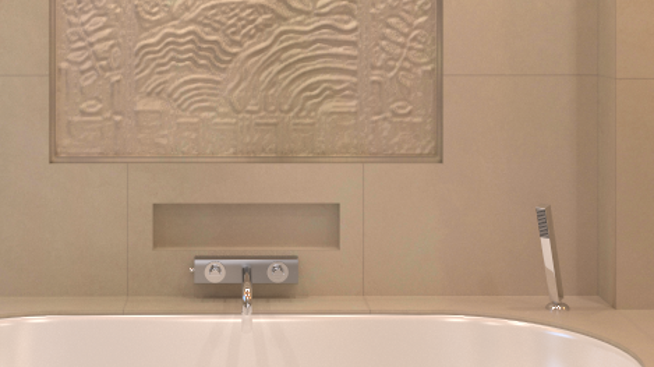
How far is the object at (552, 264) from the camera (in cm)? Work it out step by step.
Edges: (539, 206), (558, 311)
Real size ≈ 27.4 cm
Size in pixels = √((558 - 539)² + (311 - 206)²) = 107 px
Focal length ≈ 1240 px
Distance from the camera = focal length · real size / size in pixels = 1240 · 27.4 / 107 = 317.5 cm
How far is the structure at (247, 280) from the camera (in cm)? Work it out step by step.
Edges: (193, 280), (297, 280)
Real size ≈ 27.2 cm
Size in pixels = 297 - 193 = 104 px
Distance from the camera = focal length · real size / size in pixels = 1240 · 27.2 / 104 = 324.3 cm
